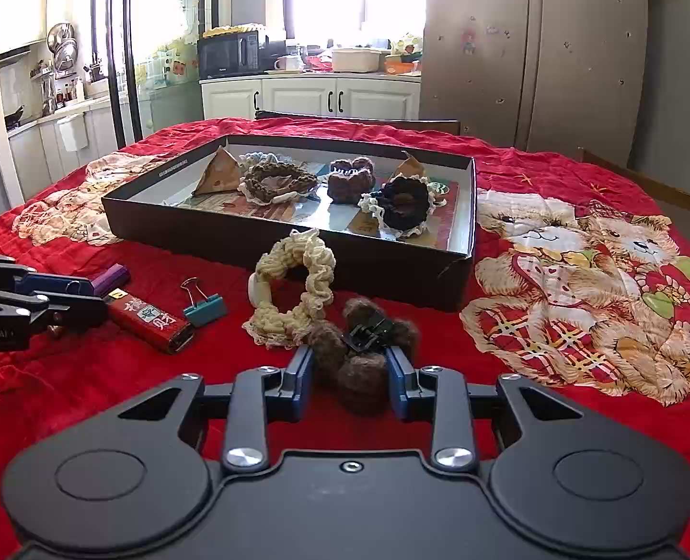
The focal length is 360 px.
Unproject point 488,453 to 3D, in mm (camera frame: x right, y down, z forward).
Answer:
(57, 70, 123)

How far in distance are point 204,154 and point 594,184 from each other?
543mm

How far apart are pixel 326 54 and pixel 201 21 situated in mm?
936

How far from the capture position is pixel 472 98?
118.3 centimetres

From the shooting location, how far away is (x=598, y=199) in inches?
14.80

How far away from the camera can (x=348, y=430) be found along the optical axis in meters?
0.153

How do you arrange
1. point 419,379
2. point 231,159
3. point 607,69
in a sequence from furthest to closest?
1. point 607,69
2. point 231,159
3. point 419,379

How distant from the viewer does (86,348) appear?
18.5cm

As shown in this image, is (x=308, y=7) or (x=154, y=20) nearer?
(x=154, y=20)

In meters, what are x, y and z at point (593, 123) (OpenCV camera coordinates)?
(0.967, -0.603, 1.040)

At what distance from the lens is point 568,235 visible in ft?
0.981

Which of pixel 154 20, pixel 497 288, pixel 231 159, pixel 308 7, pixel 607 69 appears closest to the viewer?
pixel 497 288

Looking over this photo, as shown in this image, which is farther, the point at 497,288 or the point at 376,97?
the point at 376,97

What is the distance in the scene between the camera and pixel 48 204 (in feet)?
1.245

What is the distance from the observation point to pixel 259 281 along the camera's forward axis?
213 millimetres

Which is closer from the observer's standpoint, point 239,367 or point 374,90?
point 239,367

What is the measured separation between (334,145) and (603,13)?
1338 mm

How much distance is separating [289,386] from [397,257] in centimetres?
12.7

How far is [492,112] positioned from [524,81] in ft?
0.612

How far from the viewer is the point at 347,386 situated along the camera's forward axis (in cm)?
14.0

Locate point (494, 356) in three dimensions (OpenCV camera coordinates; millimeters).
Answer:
(83, 44, 184)

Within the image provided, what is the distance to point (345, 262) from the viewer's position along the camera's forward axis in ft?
0.721

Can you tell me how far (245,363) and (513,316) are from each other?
16.6cm
